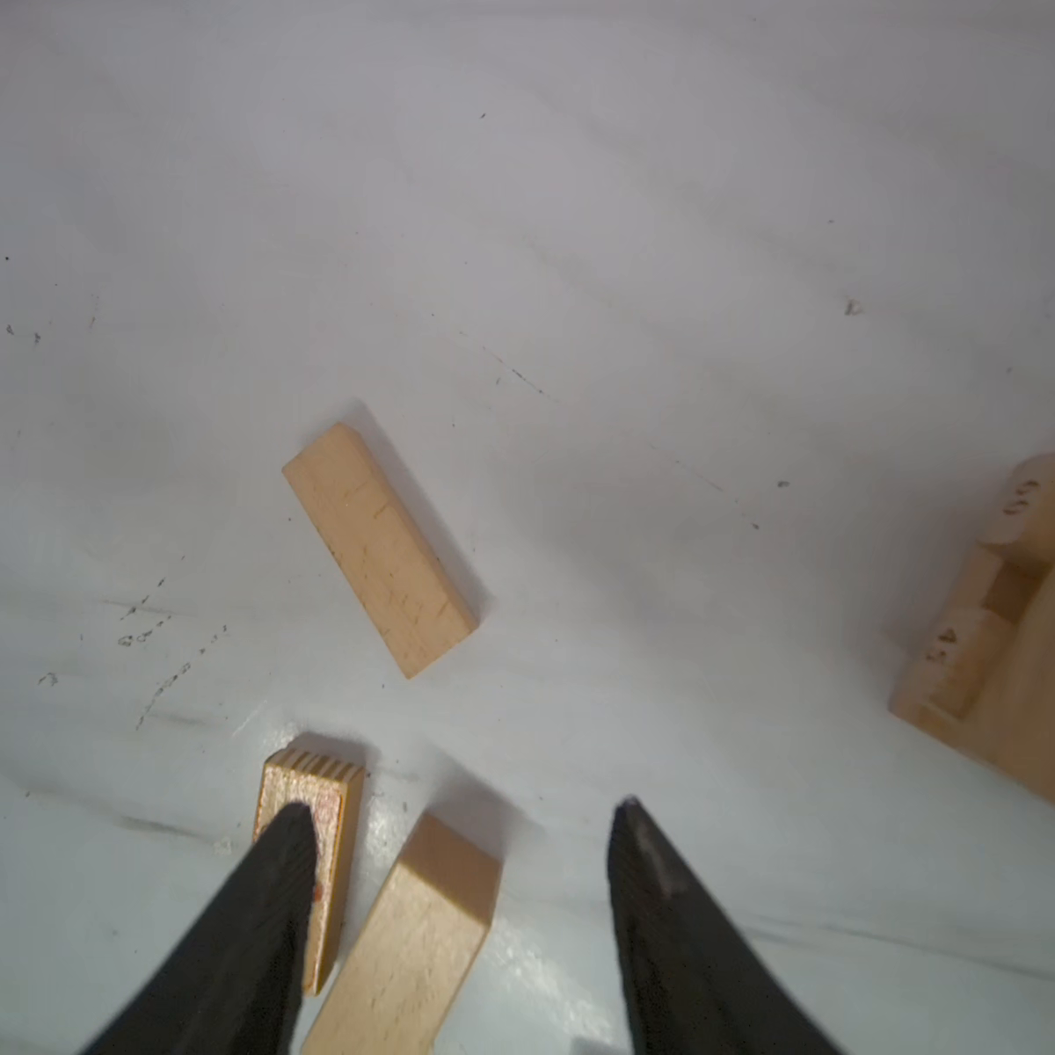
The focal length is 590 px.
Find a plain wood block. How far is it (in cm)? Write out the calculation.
Pixel: (417, 609)
Opposite edges: (311, 444), (443, 653)
Size in the image = sqrt((443 - 311)^2 + (653 - 444)^2) = 247 px
True size: about 7.4 cm
Distance from the camera = focal length * true size / size in the image = 590 * 7.4 / 247 = 17.7 cm
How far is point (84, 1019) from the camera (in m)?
0.206
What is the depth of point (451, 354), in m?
0.197
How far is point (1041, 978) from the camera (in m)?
0.155
